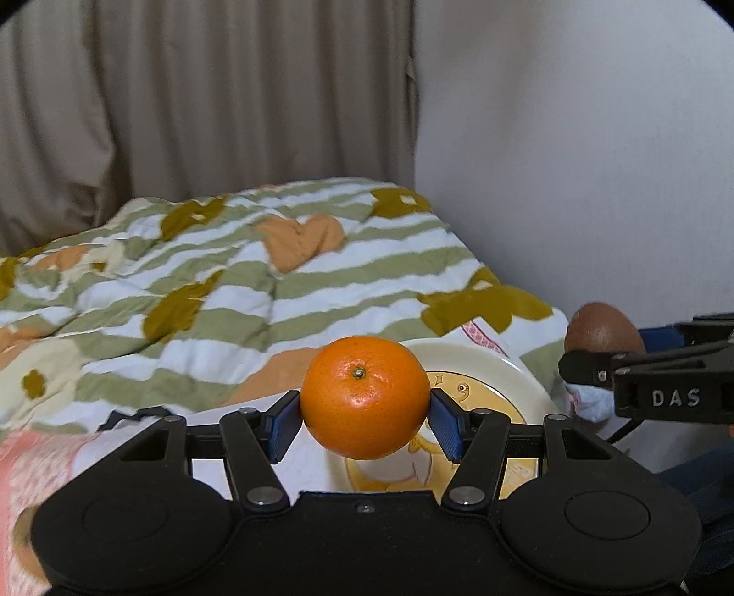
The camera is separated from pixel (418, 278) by 74.4 centimeters.
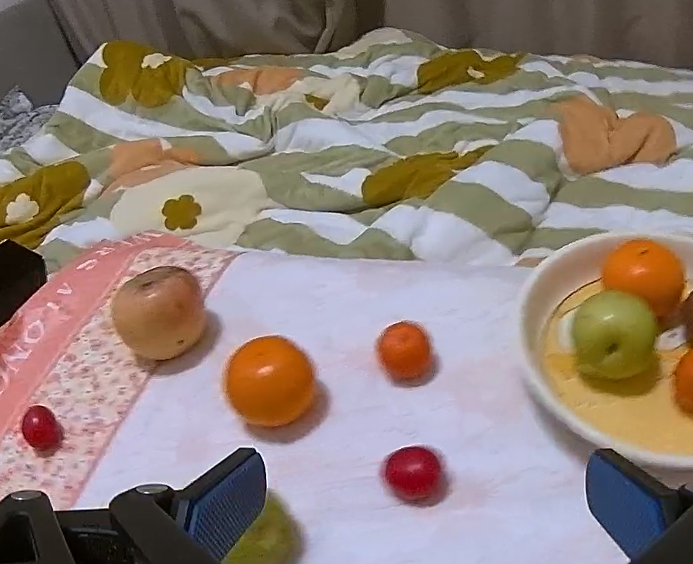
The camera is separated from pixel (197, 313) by 42.0 centimeters.
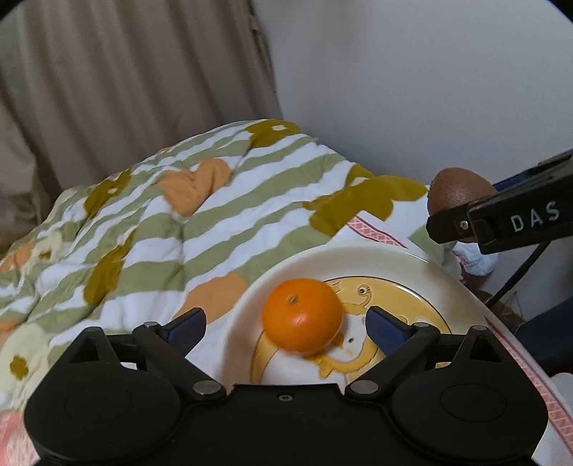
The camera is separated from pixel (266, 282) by 21.5 centimeters.
